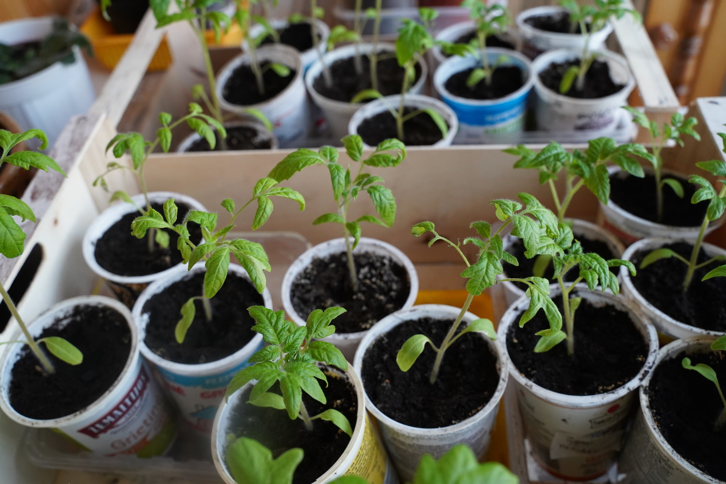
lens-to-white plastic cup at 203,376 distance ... 483 millimetres
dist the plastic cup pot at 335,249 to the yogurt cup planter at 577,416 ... 207 millimetres
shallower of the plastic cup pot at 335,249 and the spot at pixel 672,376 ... the spot at pixel 672,376
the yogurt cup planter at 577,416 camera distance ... 450 millimetres
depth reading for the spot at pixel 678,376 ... 450 millimetres
